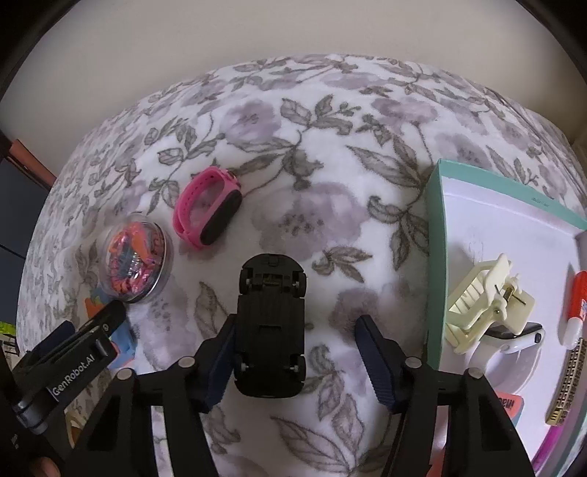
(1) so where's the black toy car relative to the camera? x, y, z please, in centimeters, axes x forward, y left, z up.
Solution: (10.2, 1.2, -3.0)
